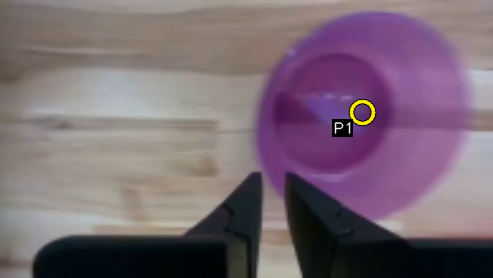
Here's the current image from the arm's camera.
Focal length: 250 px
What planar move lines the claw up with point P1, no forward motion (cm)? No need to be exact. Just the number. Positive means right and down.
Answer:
[7, -1]
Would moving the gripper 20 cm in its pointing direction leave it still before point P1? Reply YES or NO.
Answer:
NO
